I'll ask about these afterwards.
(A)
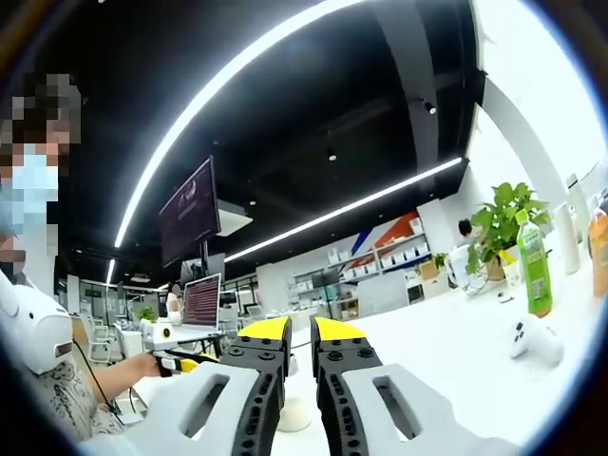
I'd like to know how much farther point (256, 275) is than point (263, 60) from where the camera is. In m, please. 4.39
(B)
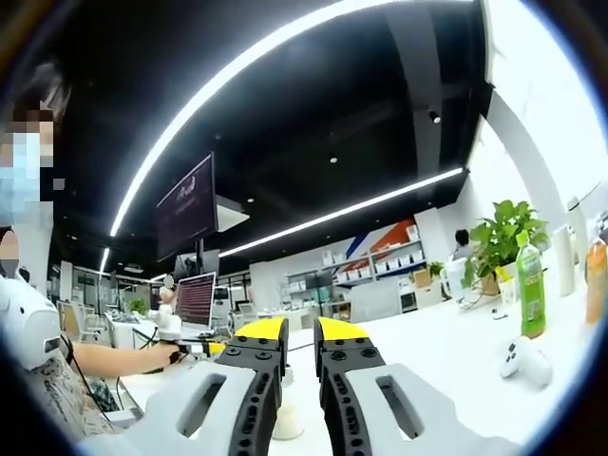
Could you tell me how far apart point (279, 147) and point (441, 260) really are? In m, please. 4.56
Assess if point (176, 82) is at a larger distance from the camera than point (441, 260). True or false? false
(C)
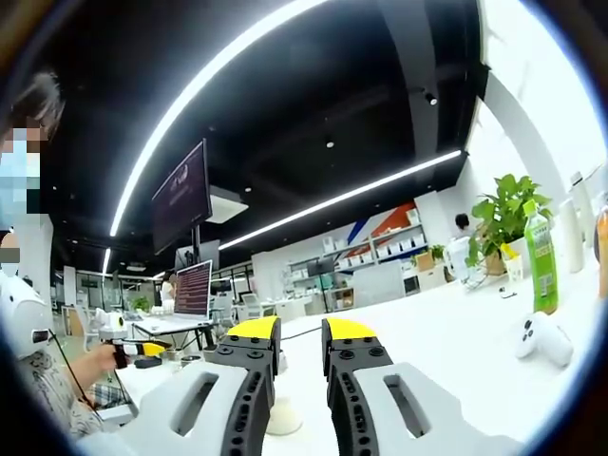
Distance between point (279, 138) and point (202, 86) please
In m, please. 1.45
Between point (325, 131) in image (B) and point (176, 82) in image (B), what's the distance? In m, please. 1.93
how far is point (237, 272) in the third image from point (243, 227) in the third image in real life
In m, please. 1.53
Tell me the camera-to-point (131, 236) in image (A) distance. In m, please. 3.45
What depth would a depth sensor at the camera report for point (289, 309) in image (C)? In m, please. 3.36
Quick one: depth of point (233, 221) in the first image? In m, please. 3.54
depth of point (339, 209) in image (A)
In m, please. 4.11
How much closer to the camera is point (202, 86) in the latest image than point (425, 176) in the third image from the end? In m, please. 2.08
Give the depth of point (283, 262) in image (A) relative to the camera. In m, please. 5.94
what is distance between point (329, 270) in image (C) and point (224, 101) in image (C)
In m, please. 3.65
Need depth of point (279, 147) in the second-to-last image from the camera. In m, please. 2.58
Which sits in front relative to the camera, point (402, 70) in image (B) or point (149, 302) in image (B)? point (402, 70) in image (B)
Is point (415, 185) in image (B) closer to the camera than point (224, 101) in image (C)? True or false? false
